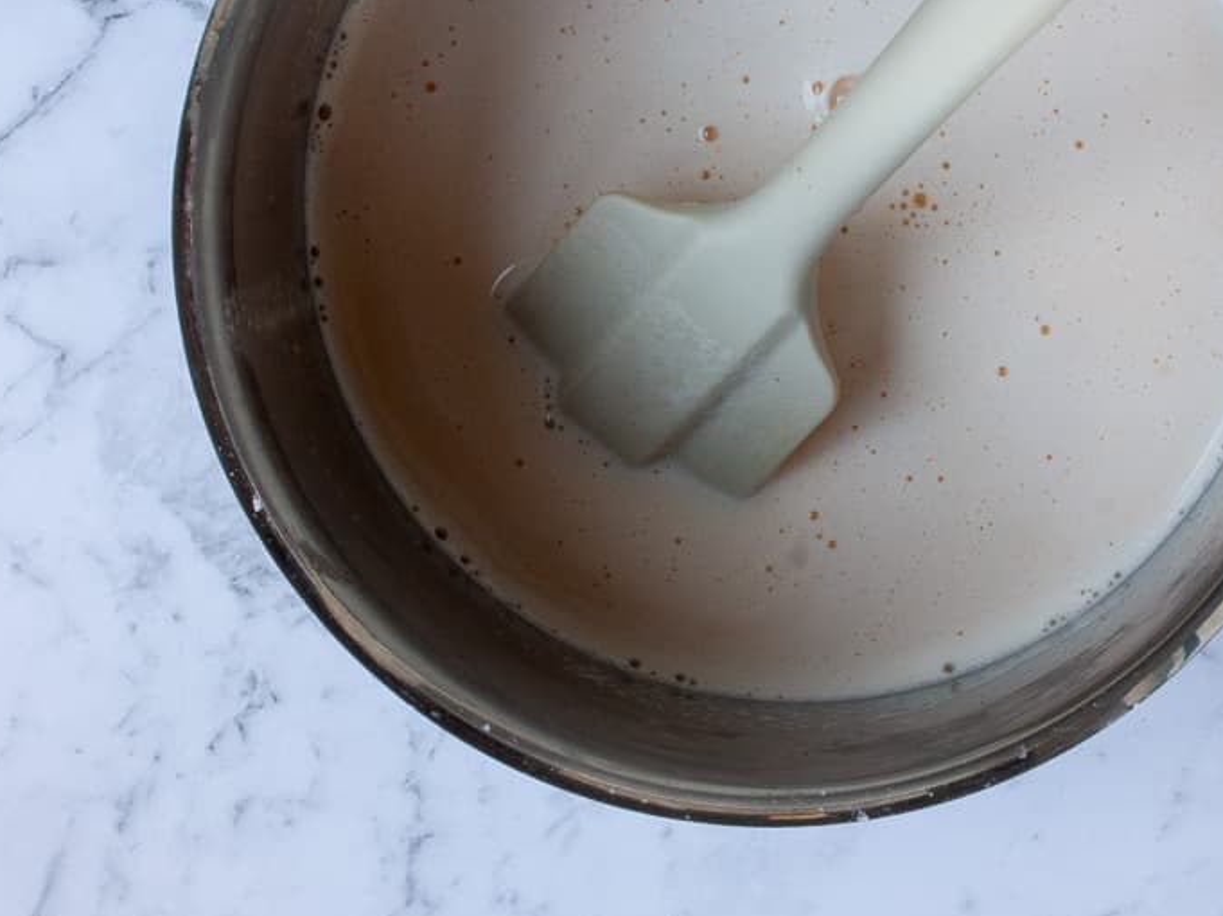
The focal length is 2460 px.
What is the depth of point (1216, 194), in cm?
42.4
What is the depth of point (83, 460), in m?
0.443
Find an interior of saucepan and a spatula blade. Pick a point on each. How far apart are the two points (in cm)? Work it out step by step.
Interior of saucepan: pixel (374, 525), depth ≈ 42.3 cm
Spatula blade: pixel (677, 342), depth ≈ 40.8 cm
Offset across the image ≈ 6.2 cm
Depth offset = 42.3 − 40.8 = 1.5 cm
Total distance = √(offset across the image² + depth offset²) = √(6.2² + 1.5²) = 6.4 cm
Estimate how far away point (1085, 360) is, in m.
0.421
